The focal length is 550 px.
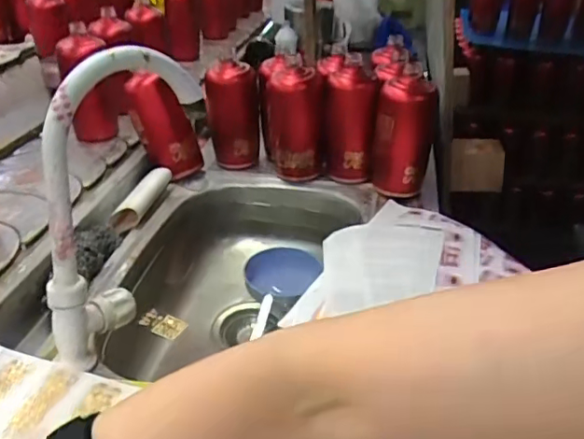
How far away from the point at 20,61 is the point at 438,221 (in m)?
1.122

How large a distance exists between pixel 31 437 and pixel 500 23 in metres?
2.142

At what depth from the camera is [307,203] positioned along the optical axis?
2.889 feet

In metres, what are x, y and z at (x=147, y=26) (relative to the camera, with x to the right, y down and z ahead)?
(-0.281, -0.375, 1.064)

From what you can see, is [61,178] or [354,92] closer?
[61,178]

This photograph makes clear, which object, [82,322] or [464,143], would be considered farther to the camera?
[464,143]

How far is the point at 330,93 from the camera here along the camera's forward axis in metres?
0.799

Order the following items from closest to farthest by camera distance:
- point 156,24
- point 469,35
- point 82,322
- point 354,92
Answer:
point 82,322
point 354,92
point 156,24
point 469,35

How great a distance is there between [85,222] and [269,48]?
921 millimetres

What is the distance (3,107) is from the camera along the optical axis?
43.96 inches

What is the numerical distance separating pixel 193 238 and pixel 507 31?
1.633 metres

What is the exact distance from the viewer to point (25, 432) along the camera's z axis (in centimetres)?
46.6

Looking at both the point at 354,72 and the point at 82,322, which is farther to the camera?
the point at 354,72

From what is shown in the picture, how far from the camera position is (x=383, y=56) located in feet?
3.122

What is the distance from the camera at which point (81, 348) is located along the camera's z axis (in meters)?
0.535

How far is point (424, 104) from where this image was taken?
2.641ft

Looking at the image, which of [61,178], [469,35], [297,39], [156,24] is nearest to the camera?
[61,178]

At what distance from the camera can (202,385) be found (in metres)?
0.284

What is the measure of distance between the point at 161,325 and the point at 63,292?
0.163 meters

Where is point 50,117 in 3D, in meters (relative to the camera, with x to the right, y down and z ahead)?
(-0.202, -0.086, 0.458)

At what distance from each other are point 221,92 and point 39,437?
1.856 ft

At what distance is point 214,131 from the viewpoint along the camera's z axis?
0.935 m

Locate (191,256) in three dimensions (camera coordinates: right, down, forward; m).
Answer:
(-0.180, 0.066, 0.980)
